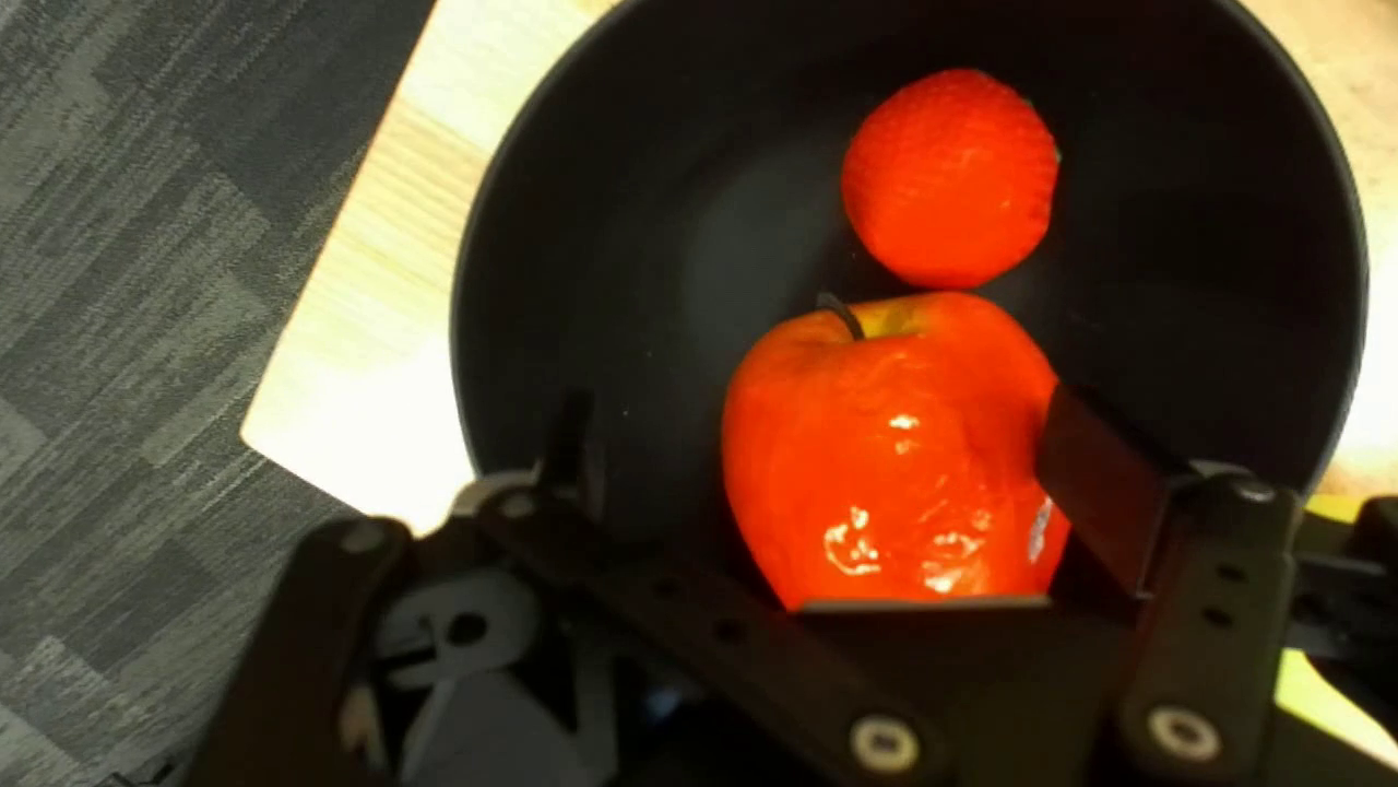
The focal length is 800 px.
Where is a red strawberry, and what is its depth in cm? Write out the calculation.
Location: (948, 176)
Opposite edges: (891, 97), (1013, 264)
Size in pixels = sqrt((1013 - 891)^2 + (264 - 97)^2) = 207 px
Physical size: about 4.4 cm
Distance from the camera = focal length * physical size / size in pixels = 800 * 4.4 / 207 = 17.0 cm
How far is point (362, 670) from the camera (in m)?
0.09
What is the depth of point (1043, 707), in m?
0.08
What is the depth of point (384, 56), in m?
1.03
